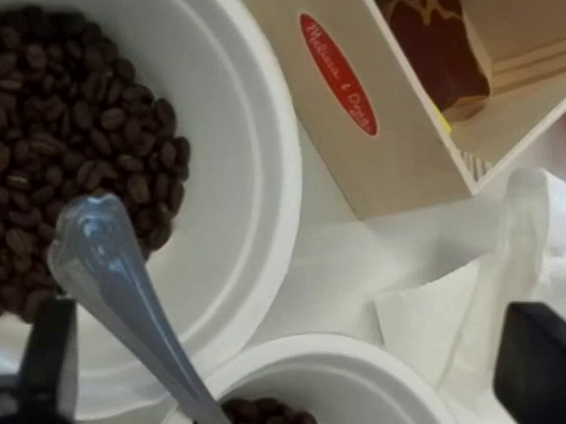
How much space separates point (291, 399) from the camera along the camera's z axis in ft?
0.990

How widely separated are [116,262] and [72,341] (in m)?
0.050

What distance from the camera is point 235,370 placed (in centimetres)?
24.5

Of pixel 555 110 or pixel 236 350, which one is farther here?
pixel 555 110

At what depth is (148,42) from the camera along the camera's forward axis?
273 millimetres

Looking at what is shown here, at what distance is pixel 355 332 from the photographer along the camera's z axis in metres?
0.348

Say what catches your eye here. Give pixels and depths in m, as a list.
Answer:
- spoon handle (143, 317): 0.201 m

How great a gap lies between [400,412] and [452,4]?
203mm

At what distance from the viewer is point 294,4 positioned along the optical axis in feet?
1.031

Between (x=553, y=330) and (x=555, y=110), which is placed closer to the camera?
(x=553, y=330)

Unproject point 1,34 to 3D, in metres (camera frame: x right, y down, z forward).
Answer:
(-0.091, -0.058, 0.246)

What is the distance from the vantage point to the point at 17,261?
0.250 meters

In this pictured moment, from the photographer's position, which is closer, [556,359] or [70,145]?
[556,359]

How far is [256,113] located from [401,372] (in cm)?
10.4

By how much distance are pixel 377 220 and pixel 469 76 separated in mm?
88

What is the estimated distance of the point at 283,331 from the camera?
0.326 m

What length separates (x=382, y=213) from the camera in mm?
348

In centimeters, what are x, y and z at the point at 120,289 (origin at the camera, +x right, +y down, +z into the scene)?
(-4.0, 1.9, 19.1)
